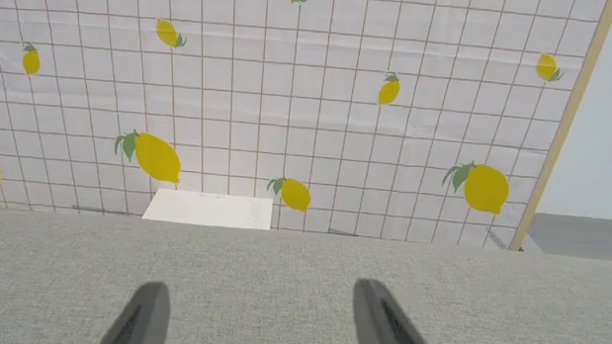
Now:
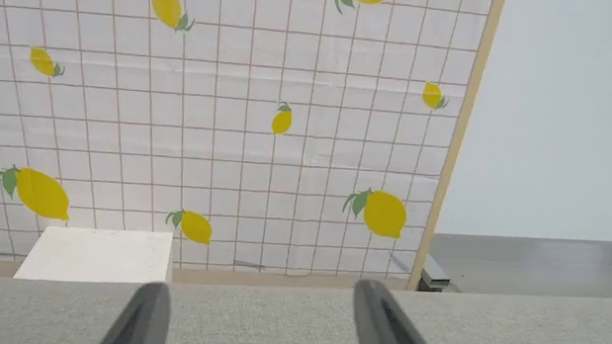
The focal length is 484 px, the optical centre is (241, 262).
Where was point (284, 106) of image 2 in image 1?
[392, 76]
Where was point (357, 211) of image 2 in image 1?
[457, 184]
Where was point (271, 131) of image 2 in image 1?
[377, 102]
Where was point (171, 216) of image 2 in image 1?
[273, 183]
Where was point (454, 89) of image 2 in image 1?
[570, 61]
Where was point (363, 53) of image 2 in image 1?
[477, 24]
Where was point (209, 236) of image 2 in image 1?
[307, 204]
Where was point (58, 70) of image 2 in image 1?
[181, 41]
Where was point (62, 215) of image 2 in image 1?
[174, 178]
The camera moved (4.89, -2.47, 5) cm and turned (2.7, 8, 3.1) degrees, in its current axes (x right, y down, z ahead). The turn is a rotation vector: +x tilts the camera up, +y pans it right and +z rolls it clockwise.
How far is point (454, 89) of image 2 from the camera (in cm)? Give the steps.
Same point in image 1: (570, 61)
Lens distortion: too large to triangulate
Depth by eye ≈ 76.1 cm
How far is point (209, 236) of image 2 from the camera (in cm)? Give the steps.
Same point in image 1: (307, 204)
Lens distortion: small
With the camera's turn undone = (307, 204) rotated by (-2.7, -8, -3.1) degrees = (236, 226)
Shift in x = 236 - 209 = 27 px
Pixels from centre = 236 - 241 = -5 px
Depth = (focal length * move right - pixels from centre * move ahead) / shift = (484 * 4.89 - (-5) * 5) / 27 = (2366.76 - (-25)) / 27 = 2391.76 / 27 = 88.6 cm
